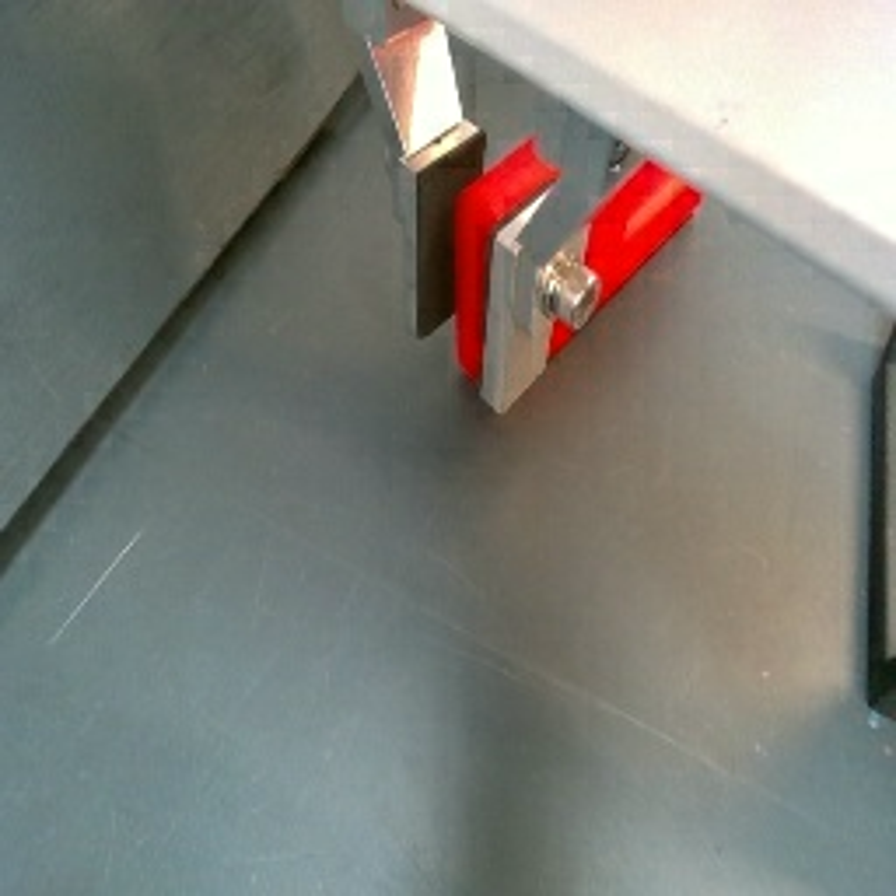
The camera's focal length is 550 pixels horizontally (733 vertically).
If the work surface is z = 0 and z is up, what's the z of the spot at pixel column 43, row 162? About 4.3 centimeters.
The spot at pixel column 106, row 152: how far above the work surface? About 3.7 centimeters.
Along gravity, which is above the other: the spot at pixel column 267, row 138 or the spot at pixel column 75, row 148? The spot at pixel column 75, row 148.
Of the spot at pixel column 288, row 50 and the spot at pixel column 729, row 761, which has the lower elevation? The spot at pixel column 729, row 761.
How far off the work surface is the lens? About 13.0 centimeters.
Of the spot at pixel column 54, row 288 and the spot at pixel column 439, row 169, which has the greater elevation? The spot at pixel column 439, row 169.
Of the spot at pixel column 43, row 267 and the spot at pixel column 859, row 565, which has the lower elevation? The spot at pixel column 859, row 565.
